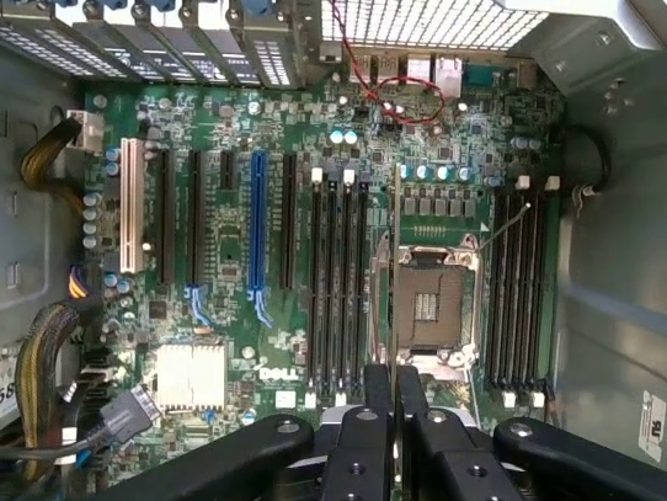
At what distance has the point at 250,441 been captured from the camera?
0.317 feet

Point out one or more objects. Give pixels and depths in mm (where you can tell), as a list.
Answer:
- ram (395, 259)
- CPU socket (432, 297): 338 mm

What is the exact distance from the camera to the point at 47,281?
1.006 ft

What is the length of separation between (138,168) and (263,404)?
181 mm

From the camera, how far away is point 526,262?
337 millimetres

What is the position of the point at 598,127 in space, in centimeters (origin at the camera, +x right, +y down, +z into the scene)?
(16.3, -7.6, 28.9)

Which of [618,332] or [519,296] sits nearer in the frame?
[618,332]

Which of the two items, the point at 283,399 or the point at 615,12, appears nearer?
the point at 615,12

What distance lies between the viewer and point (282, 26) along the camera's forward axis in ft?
0.705

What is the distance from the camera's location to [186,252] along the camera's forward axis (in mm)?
331

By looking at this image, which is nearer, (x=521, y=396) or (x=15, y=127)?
(x=15, y=127)

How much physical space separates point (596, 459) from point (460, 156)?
0.871 feet

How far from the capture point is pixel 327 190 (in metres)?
0.328

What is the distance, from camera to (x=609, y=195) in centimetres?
28.2

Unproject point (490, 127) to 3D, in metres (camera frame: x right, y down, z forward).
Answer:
(0.108, -0.085, 0.329)

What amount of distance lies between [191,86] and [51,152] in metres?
0.103

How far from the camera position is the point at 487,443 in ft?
0.333

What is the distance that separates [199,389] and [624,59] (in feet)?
1.027
